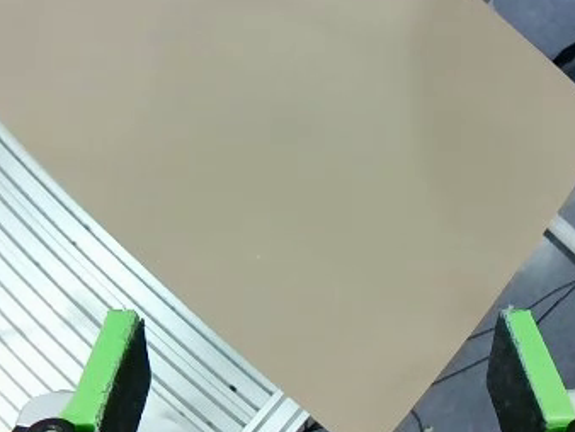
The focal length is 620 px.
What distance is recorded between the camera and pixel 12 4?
76.1 cm

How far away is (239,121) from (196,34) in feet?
0.437

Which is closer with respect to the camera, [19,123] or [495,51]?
[19,123]

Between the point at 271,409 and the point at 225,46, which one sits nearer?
the point at 225,46

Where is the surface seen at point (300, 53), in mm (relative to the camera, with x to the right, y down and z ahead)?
(17, -213, 794)

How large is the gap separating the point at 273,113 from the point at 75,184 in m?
0.264

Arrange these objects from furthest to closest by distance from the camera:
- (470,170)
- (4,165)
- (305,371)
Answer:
1. (4,165)
2. (470,170)
3. (305,371)

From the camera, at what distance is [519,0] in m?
1.876

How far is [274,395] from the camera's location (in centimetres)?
85.3

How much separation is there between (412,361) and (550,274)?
1159 mm

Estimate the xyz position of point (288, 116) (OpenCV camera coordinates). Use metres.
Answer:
(0.001, -0.126, 0.778)

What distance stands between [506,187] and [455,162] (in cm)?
8.0

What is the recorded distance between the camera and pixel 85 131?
2.446 feet

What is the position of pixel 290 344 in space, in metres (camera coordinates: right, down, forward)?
(0.003, 0.155, 0.733)

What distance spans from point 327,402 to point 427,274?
0.662 feet

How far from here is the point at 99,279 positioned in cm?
85.5

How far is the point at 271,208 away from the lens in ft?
2.483

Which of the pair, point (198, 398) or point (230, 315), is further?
point (198, 398)

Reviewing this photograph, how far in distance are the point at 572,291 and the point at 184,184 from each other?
1.405m

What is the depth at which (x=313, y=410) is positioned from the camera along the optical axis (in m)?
0.723

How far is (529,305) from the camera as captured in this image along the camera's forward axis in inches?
66.86

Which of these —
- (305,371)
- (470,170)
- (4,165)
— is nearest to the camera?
(305,371)

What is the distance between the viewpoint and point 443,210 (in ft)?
2.560
